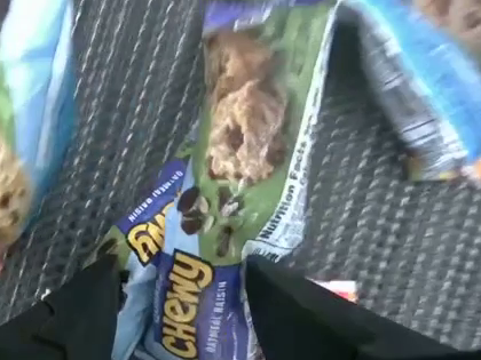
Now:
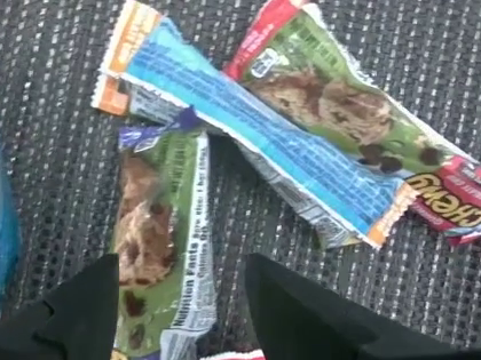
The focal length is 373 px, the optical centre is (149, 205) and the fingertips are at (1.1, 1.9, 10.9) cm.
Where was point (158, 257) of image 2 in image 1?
[264, 151]
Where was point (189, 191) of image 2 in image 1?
[309, 74]
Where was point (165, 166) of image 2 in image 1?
[283, 40]
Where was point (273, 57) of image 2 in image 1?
out of view
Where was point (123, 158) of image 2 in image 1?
[214, 38]
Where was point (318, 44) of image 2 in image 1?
out of view
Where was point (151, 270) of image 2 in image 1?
[254, 165]
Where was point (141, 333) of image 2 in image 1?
[227, 239]
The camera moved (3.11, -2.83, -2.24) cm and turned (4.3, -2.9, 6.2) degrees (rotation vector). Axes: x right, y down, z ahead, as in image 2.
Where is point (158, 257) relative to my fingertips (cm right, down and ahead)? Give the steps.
Same point in image 1: (264, 151)
Lens distortion: small
With the camera's turn undone = (264, 151) rotated by (-4.3, 2.9, -6.2) degrees = (279, 165)
Disparity in x = 279 - 158 = 121 px
Pixels from centre = 279 - 149 = 130 px
Depth = (focal length × move right - pixels from centre × move ahead) / disparity = (373 × 3.11 - 130 × (-2.24)) / 121 = (1160.03 - (-291.2)) / 121 = 1451.23 / 121 = 12.0 cm
Right of the camera = (x - centre x) × depth / focal length = (158 - 149) × 12.0 / 373 = 0.3 cm
Down from the camera = (y - centre y) × depth / focal length = (257 - 205) × 12.0 / 373 = 1.7 cm
Offset = (right, down, depth) - fingertips = (0.3, 1.7, 12.0) - (1.1, 1.9, 10.9) = (-0.8, -0.2, 1.1) cm
If I closed now, would that point be between the fingertips? maybe
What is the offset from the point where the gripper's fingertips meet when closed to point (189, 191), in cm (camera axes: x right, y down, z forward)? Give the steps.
Same point in image 1: (309, 74)
Lens distortion: small
With the camera's turn undone = (309, 74) rotated by (-4.3, 2.9, -6.2) degrees = (314, 85)
Disparity in x = 314 - 189 = 125 px
Pixels from centre = 314 - 149 = 165 px
Depth = (focal length × move right - pixels from centre × move ahead) / disparity = (373 × 3.11 - 165 × (-2.24)) / 125 = (1160.03 - (-369.6)) / 125 = 1529.63 / 125 = 12.2 cm
Right of the camera = (x - centre x) × depth / focal length = (189 - 149) × 12.2 / 373 = 1.3 cm
Down from the camera = (y - centre y) × depth / focal length = (191 - 205) × 12.2 / 373 = -0.5 cm
Offset = (right, down, depth) - fingertips = (1.3, -0.5, 12.2) - (1.1, 1.9, 10.9) = (0.2, -2.4, 1.3) cm
If I closed now, would that point be between the fingertips? no
